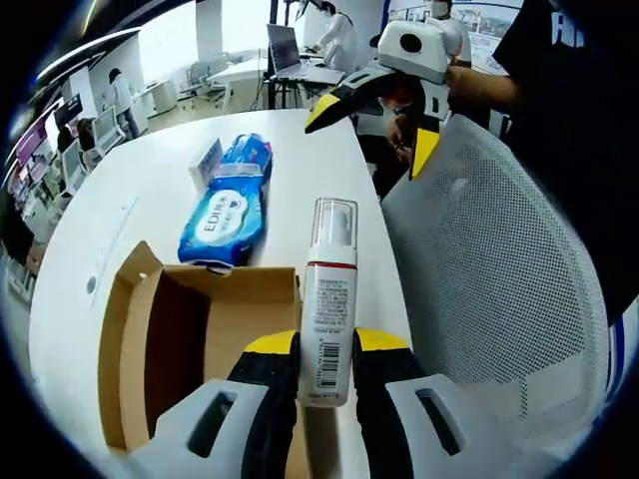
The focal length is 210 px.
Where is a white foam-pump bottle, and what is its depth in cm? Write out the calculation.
Location: (331, 299)
Edges: (303, 300), (354, 305)
Span in the image = √((354 - 303)² + (305 - 300)²) = 51 px
Physical span ≈ 2.6 cm
Depth = focal length · physical span / span in the image = 210 · 2.6 / 51 = 10.7 cm
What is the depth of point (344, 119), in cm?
61.7
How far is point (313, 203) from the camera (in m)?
0.371
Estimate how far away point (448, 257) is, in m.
0.251
